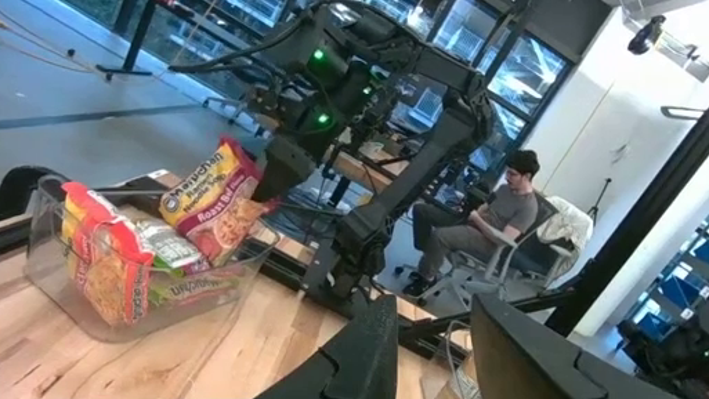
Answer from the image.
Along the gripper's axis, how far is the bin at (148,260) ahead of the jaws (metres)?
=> 0.306 metres.
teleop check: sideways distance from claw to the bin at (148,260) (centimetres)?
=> Left by 25.8 centimetres.
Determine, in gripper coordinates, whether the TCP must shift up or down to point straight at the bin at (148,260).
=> Down.
